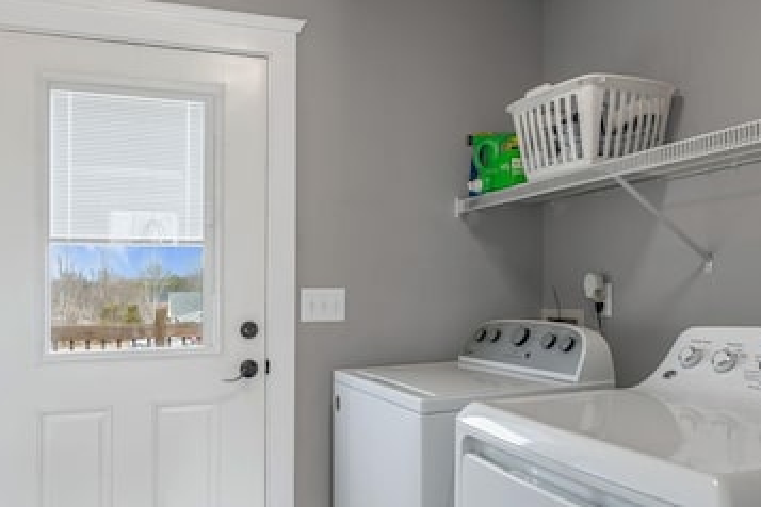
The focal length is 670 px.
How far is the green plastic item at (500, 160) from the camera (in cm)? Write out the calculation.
Endpoints: (495, 132), (495, 191)
Actual span ≈ 20.9 cm
Apparent span = 191 - 132 = 59 px
Distance from the camera = focal length * actual span / apparent span = 670 * 20.9 / 59 = 237.3 cm
